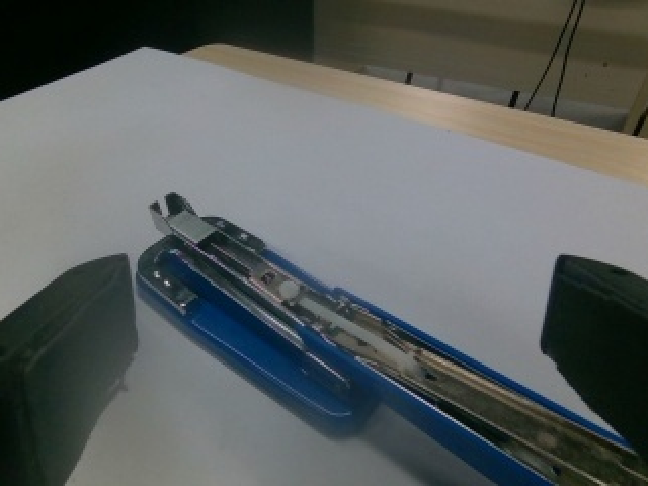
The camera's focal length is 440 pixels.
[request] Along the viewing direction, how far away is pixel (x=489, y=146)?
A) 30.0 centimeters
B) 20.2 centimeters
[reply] A
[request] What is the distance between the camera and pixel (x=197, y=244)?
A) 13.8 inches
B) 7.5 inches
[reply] B
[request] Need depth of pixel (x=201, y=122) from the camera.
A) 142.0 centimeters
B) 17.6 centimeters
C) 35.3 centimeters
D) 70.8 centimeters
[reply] C
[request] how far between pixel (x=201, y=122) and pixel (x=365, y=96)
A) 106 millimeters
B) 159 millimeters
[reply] B
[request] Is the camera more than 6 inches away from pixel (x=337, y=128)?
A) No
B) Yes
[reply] B
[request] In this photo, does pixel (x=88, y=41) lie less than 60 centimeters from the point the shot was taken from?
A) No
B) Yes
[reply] A
